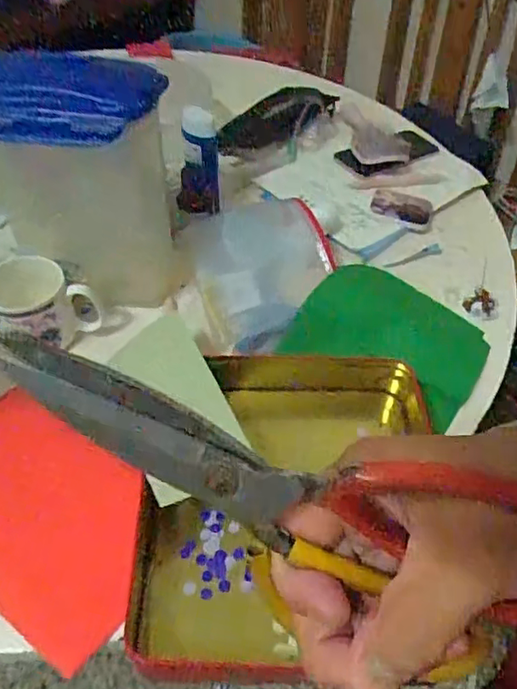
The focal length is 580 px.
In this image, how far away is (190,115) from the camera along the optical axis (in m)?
0.725

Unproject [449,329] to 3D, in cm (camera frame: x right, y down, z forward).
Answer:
(21.6, -1.7, 65.9)

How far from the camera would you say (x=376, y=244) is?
2.429 feet

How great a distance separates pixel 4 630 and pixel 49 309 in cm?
28.7

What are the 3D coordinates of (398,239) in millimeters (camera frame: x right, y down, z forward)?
(181, -137, 752)

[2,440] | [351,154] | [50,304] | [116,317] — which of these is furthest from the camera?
[351,154]

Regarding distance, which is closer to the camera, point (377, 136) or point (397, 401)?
point (397, 401)

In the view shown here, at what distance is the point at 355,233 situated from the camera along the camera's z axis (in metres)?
0.757

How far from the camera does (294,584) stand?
0.207 m

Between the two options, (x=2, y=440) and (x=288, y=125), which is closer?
(x=2, y=440)

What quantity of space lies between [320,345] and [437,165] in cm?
38.6

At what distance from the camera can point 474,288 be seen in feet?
2.263

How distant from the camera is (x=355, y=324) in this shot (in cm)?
64.3

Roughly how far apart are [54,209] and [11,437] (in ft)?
0.948

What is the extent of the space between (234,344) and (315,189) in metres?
0.299

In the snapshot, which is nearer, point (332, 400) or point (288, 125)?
point (332, 400)

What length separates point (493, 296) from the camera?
2.246 ft

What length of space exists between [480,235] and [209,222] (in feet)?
1.150

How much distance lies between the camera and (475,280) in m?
0.705

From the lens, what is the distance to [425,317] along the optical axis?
0.659 metres

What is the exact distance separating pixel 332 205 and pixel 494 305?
24.7 cm

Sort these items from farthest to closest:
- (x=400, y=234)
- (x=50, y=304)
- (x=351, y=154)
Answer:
(x=351, y=154) > (x=400, y=234) > (x=50, y=304)

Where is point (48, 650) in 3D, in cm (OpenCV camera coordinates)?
(-15.6, 22.6, 43.9)
